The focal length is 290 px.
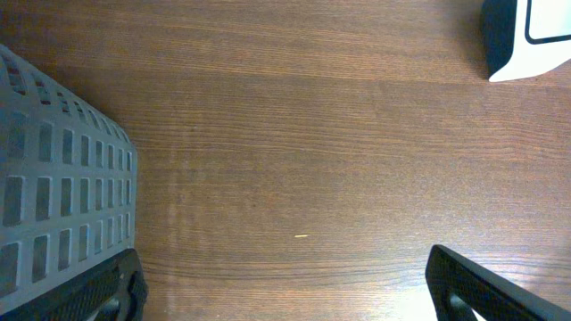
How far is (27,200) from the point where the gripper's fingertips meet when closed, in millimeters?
158

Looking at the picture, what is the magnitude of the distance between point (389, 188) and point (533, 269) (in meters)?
0.225

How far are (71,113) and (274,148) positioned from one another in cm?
22.4

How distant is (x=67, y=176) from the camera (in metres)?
0.200

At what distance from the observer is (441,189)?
39.0 centimetres

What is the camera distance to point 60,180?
0.192 m

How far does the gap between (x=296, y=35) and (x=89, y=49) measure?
27.8 cm

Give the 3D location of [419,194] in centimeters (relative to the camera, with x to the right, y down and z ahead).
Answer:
(17.8, 4.5, 38.8)

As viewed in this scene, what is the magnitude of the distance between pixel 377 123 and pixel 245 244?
23.8cm

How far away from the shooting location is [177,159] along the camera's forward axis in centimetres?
37.4

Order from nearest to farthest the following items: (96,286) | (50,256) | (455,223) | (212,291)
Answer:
(96,286) < (50,256) < (212,291) < (455,223)

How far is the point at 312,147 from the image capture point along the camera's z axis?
1.266 feet

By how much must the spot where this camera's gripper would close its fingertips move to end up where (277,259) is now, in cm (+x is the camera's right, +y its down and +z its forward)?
(-1.2, 9.1, 27.4)

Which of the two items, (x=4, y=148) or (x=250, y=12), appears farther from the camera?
(x=250, y=12)

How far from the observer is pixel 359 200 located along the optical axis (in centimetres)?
38.3

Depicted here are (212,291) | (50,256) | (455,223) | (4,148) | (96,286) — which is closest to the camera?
(96,286)

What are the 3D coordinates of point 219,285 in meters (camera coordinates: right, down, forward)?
(-0.085, 0.156, 0.362)

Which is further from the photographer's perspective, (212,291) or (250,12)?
(250,12)

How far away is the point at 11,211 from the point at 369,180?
347 millimetres

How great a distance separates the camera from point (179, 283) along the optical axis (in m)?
0.359

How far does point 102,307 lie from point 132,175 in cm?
29.8

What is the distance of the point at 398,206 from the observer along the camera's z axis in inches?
15.15

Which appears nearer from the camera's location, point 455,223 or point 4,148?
point 4,148

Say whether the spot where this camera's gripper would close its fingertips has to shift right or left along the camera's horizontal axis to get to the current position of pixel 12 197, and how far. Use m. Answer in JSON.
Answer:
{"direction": "left", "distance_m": 0.142}

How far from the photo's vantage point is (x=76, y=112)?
8.69 inches

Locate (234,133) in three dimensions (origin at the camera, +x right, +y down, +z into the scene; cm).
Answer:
(-6.9, -3.7, 38.2)

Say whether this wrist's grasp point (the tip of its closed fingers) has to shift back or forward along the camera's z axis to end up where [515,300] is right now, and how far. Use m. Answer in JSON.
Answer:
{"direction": "back", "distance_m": 0.033}
